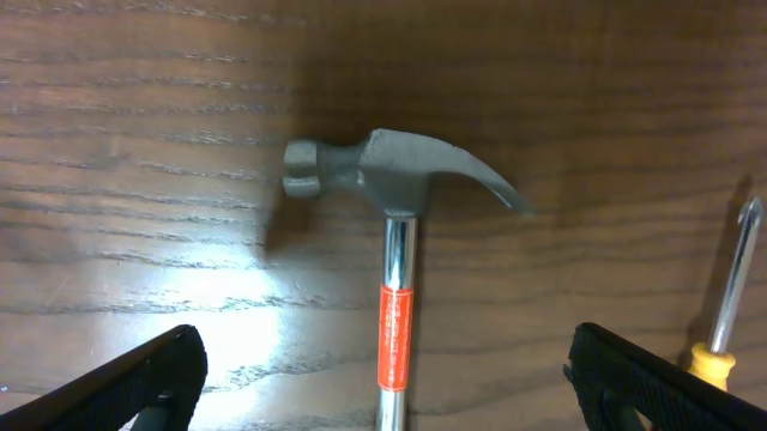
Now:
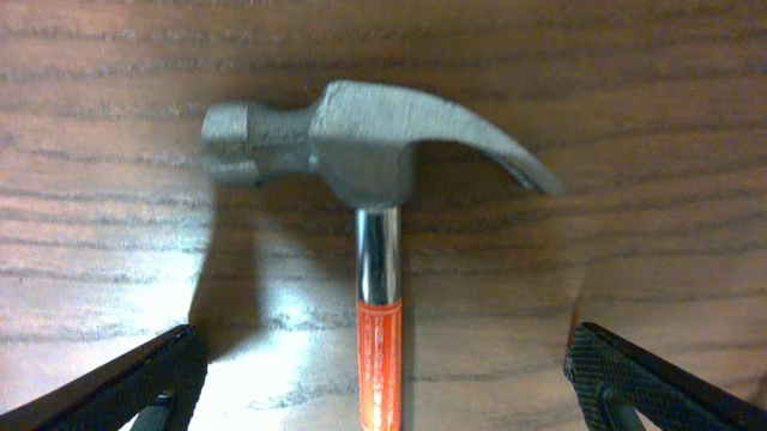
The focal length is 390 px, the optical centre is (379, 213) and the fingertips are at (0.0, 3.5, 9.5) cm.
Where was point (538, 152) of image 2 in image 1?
[517, 183]
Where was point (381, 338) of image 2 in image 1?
[398, 315]
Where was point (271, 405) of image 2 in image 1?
[304, 370]
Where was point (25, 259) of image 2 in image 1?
[124, 247]
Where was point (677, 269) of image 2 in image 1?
[617, 272]
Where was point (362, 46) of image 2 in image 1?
[395, 101]
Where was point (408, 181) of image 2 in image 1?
[425, 200]
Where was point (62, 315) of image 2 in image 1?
[147, 292]
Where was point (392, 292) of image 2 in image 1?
[408, 280]
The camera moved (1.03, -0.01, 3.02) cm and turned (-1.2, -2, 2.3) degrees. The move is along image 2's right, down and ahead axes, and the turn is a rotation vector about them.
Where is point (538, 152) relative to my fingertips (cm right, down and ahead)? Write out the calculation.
Match in image 1: (517, 183)
Lens distortion: small
With the camera's turn undone = (517, 183) rotated by (1.2, 2, -2.3) degrees = (531, 168)
Shift in y = 168 - 152 = 16 px
Pixels from centre = 168 - 213 = -45 px
Depth = (focal length * move down - pixels from centre * move ahead) / shift = (390 * (-0.01) - (-45) * 3.02) / 16 = (-3.9 - (-135.9)) / 16 = 132 / 16 = 8.2 cm
Right of the camera = (x - centre x) * depth / focal length = (538 - 379) * 8.2 / 390 = 3.3 cm
Down from the camera = (y - centre y) * depth / focal length = (152 - 213) * 8.2 / 390 = -1.3 cm
Offset = (right, down, depth) - fingertips = (3.3, -1.3, 8.2) - (0.0, 3.5, 9.5) = (3.3, -4.8, -1.3) cm
Between the fingers? no
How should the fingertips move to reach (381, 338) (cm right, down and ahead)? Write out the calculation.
Match in image 1: (398, 315)
Lens distortion: small
With the camera's turn undone = (398, 315) rotated by (1.2, 2, -2.3) degrees = (415, 305)
Shift in x = 415 - 381 = 34 px
Pixels from centre = 415 - 379 = 36 px
Depth = (focal length * move right - pixels from centre * move ahead) / shift = (390 * 1.03 - 36 * 3.02) / 34 = (401.7 - 108.72) / 34 = 292.98 / 34 = 8.6 cm
Right of the camera = (x - centre x) * depth / focal length = (381 - 379) * 8.6 / 390 = 0.0 cm
Down from the camera = (y - centre y) * depth / focal length = (338 - 213) * 8.6 / 390 = 2.8 cm
Offset = (right, down, depth) - fingertips = (0.0, 2.8, 8.6) - (0.0, 3.5, 9.5) = (0.0, -0.7, -0.9) cm
Between the fingers? maybe
